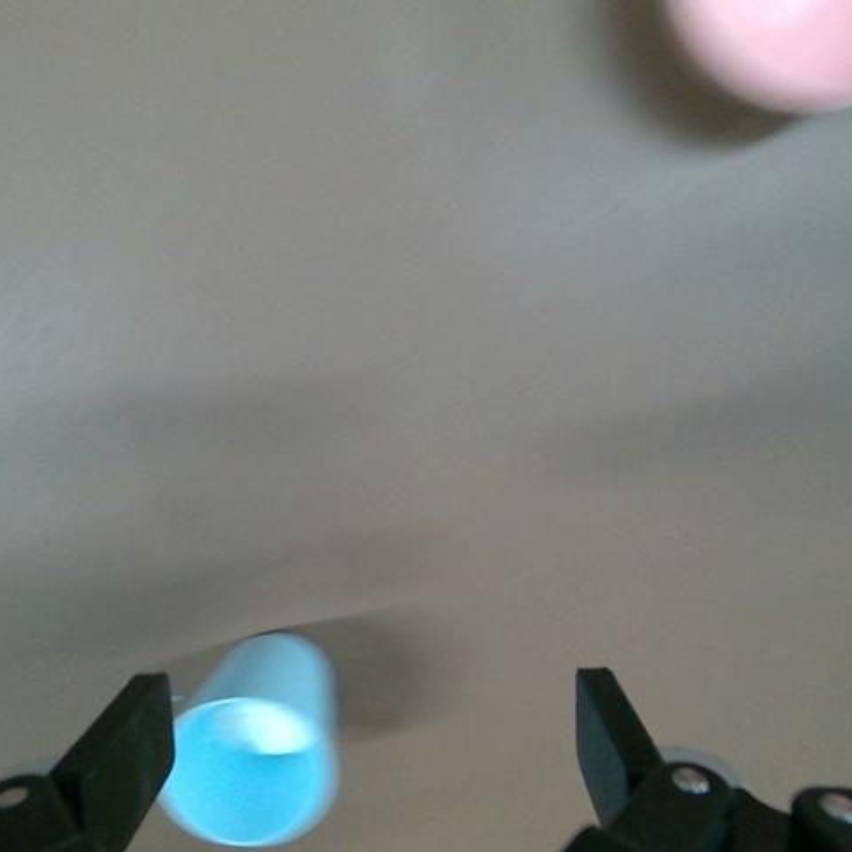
- In the wrist cam, what up/down offset separates the end effector's pointing axis from the paler blue cup in cm? Return JSON. Count up as positive.
- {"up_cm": -13.3}
- Is the paler blue cup leftward or rightward of the gripper? Return JSON.
- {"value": "left"}
- distance camera the paler blue cup
In cm, please. Return JSON.
- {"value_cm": 33.9}
